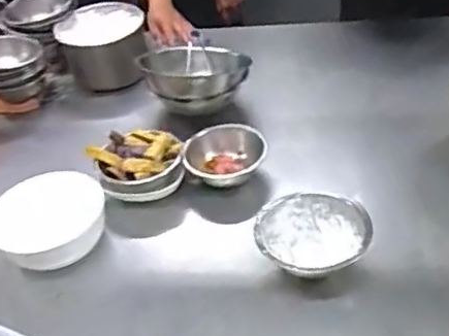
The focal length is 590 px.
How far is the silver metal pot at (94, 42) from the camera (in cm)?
136.6
